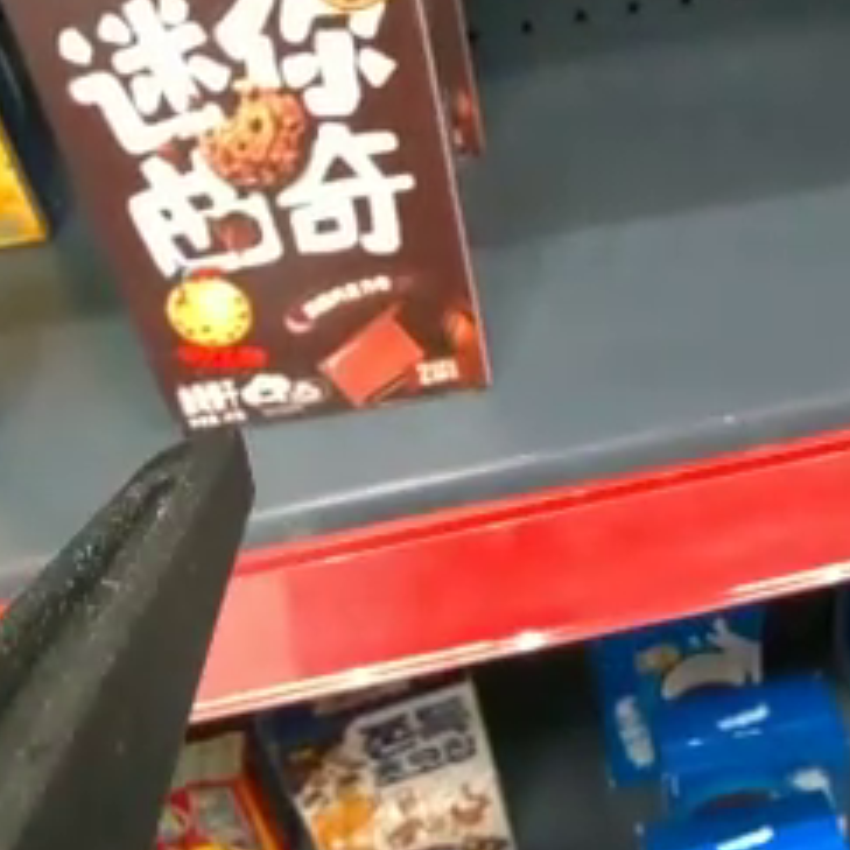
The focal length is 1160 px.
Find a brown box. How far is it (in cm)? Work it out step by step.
Location: (222, 19)
Edges: (73, 165), (439, 104)
Size in the image = √((439 - 73)² + (165 - 104)²) = 371 px
Real size ≈ 8.5 cm
Distance = focal length · real size / size in the image = 1160 · 8.5 / 371 = 26.6 cm
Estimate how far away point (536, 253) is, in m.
0.385
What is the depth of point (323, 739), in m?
0.555
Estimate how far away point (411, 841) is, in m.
0.638
